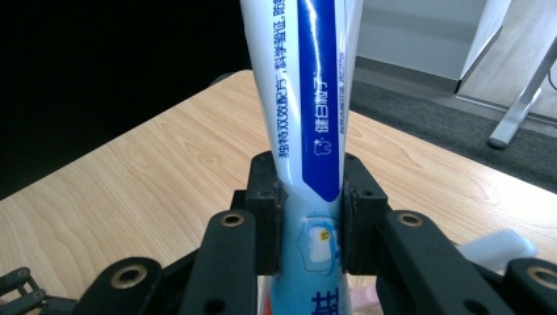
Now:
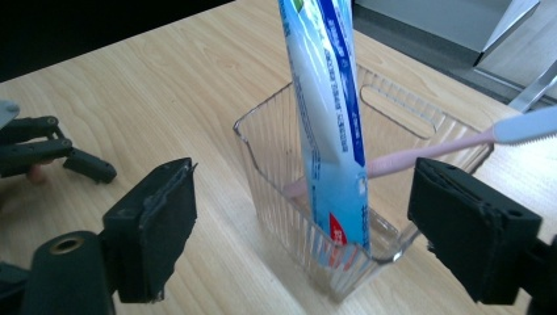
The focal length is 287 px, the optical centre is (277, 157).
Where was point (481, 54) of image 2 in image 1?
[459, 82]
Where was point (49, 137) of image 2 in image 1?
[20, 290]
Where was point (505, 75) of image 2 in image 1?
[486, 98]
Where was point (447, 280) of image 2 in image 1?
out of view
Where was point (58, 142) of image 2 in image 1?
[30, 296]
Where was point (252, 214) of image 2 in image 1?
out of view
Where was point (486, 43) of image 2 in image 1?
[462, 72]
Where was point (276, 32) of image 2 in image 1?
[255, 115]
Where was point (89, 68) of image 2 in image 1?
[72, 181]
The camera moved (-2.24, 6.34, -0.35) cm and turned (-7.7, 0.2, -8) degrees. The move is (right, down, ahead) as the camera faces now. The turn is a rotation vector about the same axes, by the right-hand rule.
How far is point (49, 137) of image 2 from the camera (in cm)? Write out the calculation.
In image 1: (20, 290)
Lens distortion: small
With the camera's turn undone = (20, 290) rotated by (7.7, -0.2, 8) degrees = (16, 211)
Parallax in y = 211 - 137 = 74 px
Pixels from centre = 211 - 157 = 54 px
Depth = (focal length * move down - pixels from centre * move ahead) / parallax = (287 * 6.34 - 54 * (-0.35)) / 74 = (1819.58 - (-18.9)) / 74 = 1838.48 / 74 = 24.8 cm
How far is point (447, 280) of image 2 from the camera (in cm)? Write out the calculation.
In image 1: out of view, so can't triangulate
Depth ≈ 21.0 cm
